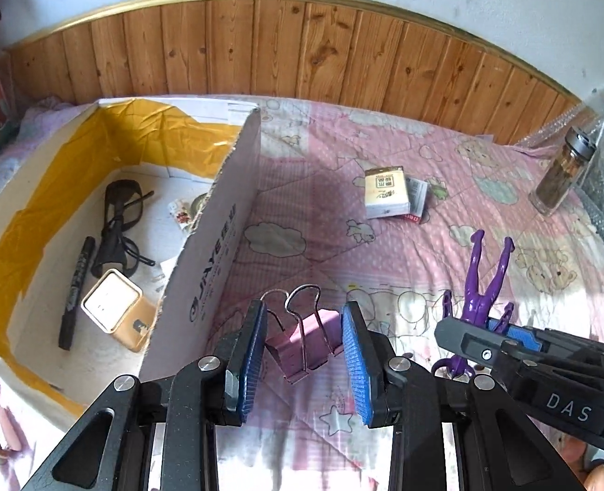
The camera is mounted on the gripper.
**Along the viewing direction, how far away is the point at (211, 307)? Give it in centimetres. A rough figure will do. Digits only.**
22

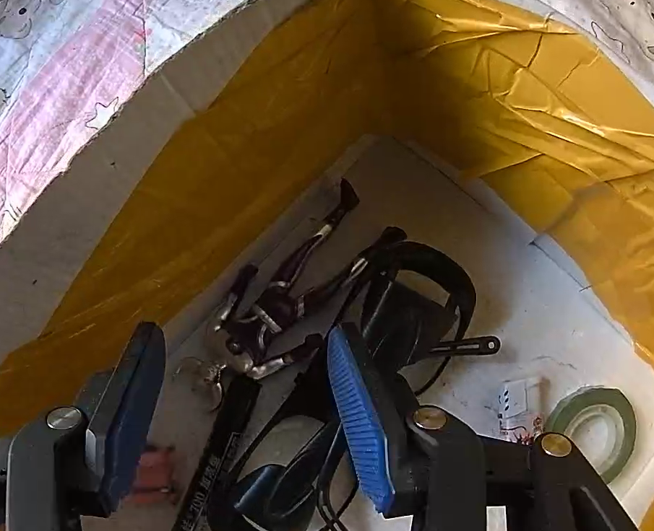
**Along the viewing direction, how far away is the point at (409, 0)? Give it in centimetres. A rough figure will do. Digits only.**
11

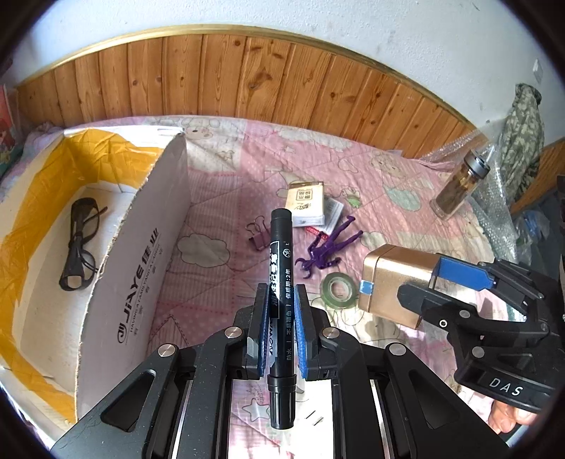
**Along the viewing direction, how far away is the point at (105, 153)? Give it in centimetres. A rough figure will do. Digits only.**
21

